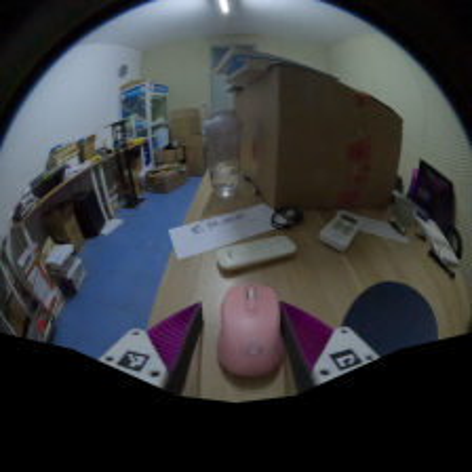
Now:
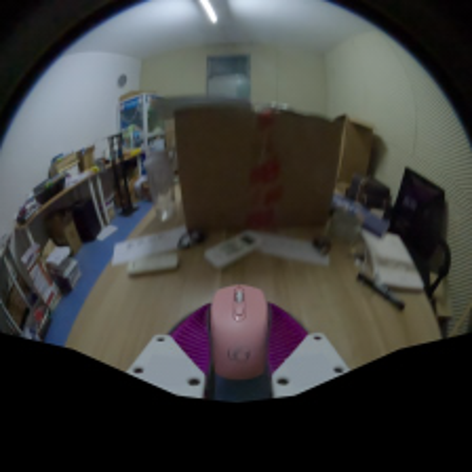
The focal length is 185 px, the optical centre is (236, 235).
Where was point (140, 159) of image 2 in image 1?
[143, 148]
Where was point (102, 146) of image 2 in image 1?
[103, 135]
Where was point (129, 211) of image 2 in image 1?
[134, 203]
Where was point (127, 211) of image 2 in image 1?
[132, 203]
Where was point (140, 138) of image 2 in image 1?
[142, 127]
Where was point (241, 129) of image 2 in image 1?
[344, 103]
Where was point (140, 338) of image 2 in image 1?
hidden
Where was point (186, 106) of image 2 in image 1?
[290, 64]
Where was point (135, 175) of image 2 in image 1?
[139, 165]
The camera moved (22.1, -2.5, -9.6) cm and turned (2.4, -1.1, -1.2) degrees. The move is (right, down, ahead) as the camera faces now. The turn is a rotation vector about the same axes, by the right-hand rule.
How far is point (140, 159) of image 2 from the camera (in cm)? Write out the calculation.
Match in image 1: (143, 148)
Lens distortion: too large to triangulate
Depth by eye ≈ 267.0 cm
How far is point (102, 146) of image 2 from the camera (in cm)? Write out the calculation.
Match in image 1: (103, 135)
Lens distortion: too large to triangulate
Depth by eye ≈ 211.2 cm
